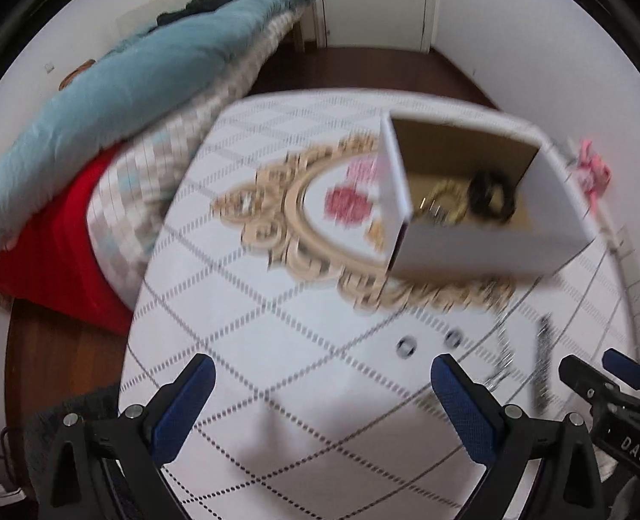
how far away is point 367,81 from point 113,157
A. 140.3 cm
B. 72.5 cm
A
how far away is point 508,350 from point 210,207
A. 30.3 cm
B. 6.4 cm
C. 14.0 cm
A
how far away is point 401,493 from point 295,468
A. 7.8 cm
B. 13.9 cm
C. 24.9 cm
A
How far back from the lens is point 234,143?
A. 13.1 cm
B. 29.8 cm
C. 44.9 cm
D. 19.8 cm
B
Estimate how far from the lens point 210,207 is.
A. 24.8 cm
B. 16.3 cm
A
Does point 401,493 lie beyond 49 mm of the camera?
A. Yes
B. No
A
